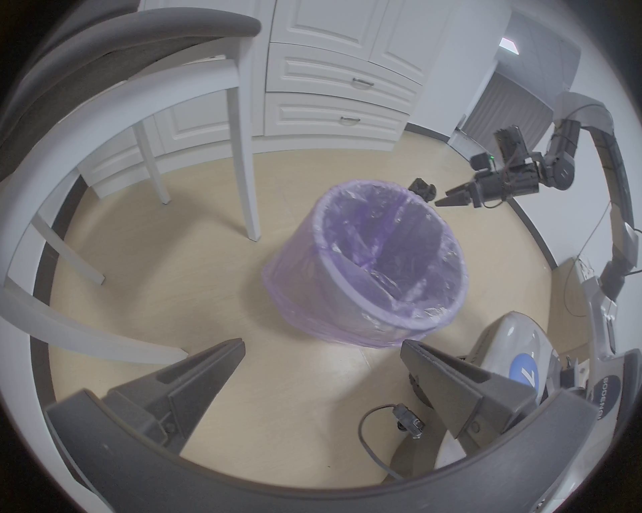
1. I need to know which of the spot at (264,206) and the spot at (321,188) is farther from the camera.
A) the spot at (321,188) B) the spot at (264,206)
A) the spot at (321,188)
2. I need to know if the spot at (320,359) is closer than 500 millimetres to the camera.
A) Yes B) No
A) Yes
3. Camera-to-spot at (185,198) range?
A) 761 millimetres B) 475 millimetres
B) 475 millimetres
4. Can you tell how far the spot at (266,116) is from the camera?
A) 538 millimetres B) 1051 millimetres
A) 538 millimetres
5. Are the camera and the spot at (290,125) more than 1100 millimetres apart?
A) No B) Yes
A) No
